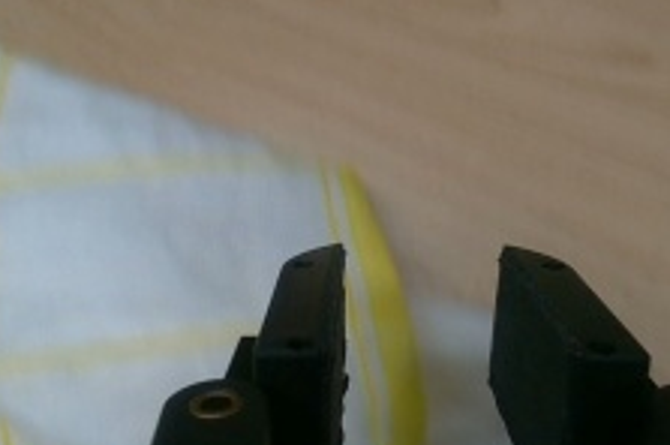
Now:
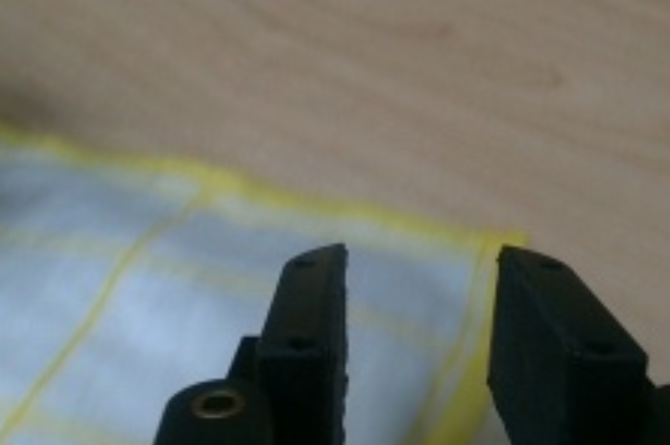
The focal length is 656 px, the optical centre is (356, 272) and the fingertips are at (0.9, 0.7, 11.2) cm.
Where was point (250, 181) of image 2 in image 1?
[189, 120]
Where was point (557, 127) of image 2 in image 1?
[494, 51]
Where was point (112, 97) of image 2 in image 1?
[51, 37]
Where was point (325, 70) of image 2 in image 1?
[266, 6]
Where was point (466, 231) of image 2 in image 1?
[402, 156]
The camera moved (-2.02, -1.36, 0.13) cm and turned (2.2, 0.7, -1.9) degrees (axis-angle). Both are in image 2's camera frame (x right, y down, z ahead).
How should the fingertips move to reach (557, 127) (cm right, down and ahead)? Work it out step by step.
Match in image 1: (494, 51)
Lens distortion: small
Without the rotation = (494, 51) rotated by (-2.2, -0.7, 1.9) degrees = (491, 84)
Shift in x = 491 − 557 = -66 px
Pixels from centre = 491 − 356 = 135 px
Depth = (focal length × move right − pixels from centre × move ahead) ÷ shift = (656 × (-2.02) − 135 × 0.13) ÷ (-66) = (-1325.12 − 17.55) ÷ (-66) = -1342.67 ÷ (-66) = 20.3 cm
Right of the camera = (x − centre x) × depth ÷ focal length = (557 − 356) × 20.3 ÷ 656 = 6.2 cm
Down from the camera = (y − centre y) × depth ÷ focal length = (127 − 272) × 20.3 ÷ 656 = -4.5 cm
Offset = (right, down, depth) − fingertips = (6.2, -4.5, 20.3) − (0.9, 0.7, 11.2) = (5.3, -5.2, 9.1) cm
Between the fingers? no
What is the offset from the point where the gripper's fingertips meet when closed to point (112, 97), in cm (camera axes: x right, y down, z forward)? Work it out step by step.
Match in image 1: (51, 37)
Lens distortion: small
Without the rotation = (51, 37) rotated by (-2.2, -0.7, 1.9) degrees = (53, 54)
Shift in x = 53 − 112 = -59 px
Pixels from centre = 53 − 356 = -303 px
Depth = (focal length × move right − pixels from centre × move ahead) ÷ shift = (656 × (-2.02) − (-303) × 0.13) ÷ (-59) = (-1325.12 − (-39.39)) ÷ (-59) = -1285.73 ÷ (-59) = 21.8 cm
Right of the camera = (x − centre x) × depth ÷ focal length = (112 − 356) × 21.8 ÷ 656 = -8.1 cm
Down from the camera = (y − centre y) × depth ÷ focal length = (97 − 272) × 21.8 ÷ 656 = -5.8 cm
Offset = (right, down, depth) − fingertips = (-8.1, -5.8, 21.8) − (0.9, 0.7, 11.2) = (-9.0, -6.5, 10.6) cm
Between the fingers? no
